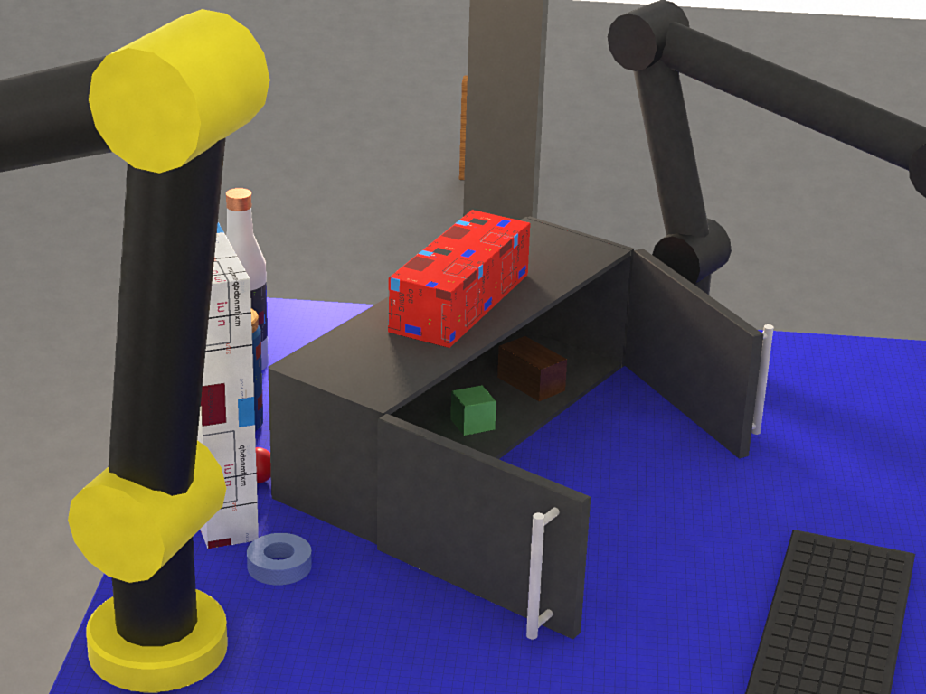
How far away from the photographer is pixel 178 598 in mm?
1652

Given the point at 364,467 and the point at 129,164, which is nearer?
the point at 129,164

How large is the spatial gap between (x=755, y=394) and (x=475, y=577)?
42.9 cm

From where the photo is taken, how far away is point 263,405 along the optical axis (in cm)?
213.5

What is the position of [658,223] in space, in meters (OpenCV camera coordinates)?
(0.525, -0.331, 4.763)

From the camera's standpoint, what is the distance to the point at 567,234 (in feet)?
7.22

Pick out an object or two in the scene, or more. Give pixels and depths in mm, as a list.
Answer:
- block (532,368): 2138 mm
- keyboard (833,619): 1762 mm

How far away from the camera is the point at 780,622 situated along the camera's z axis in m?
1.76

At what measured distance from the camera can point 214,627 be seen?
1.69m

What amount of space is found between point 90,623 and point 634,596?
54.4 centimetres

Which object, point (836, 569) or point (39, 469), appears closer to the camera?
point (836, 569)

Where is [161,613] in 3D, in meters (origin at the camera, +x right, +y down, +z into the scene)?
(-0.280, 0.247, 1.648)

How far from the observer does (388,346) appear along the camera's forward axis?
193.0 centimetres

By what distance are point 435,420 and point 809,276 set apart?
2578mm

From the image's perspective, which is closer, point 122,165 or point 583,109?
point 122,165

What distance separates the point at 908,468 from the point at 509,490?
57.3cm

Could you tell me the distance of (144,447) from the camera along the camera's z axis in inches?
61.26

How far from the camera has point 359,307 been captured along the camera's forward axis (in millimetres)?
2369
